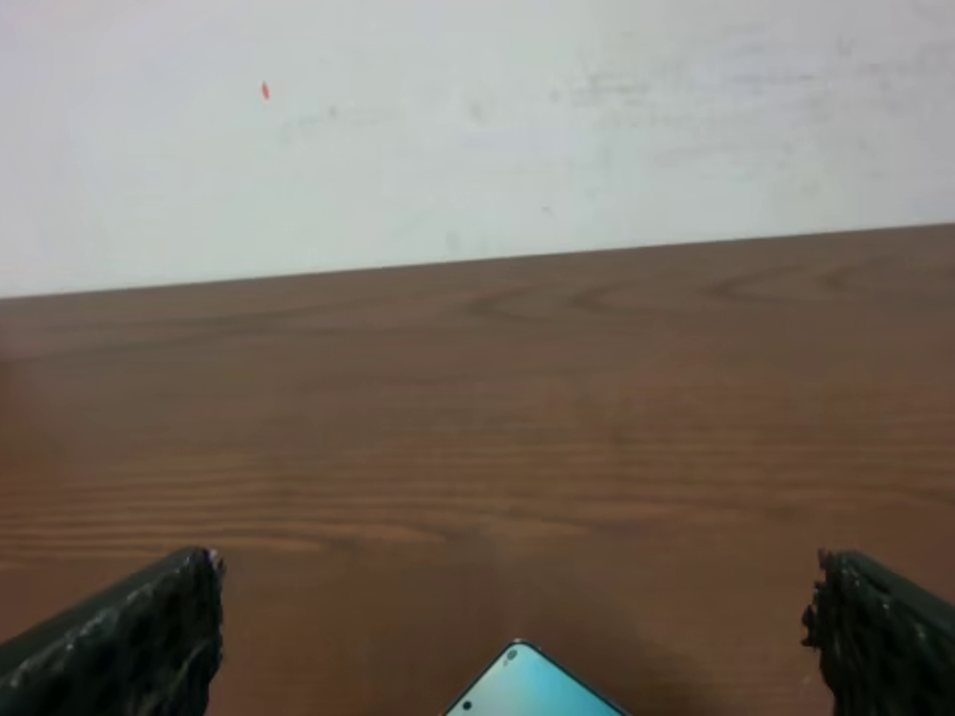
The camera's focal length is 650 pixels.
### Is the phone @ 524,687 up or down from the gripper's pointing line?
down

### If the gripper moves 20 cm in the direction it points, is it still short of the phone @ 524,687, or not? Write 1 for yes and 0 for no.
0

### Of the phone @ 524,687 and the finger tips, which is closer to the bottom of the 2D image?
the phone @ 524,687

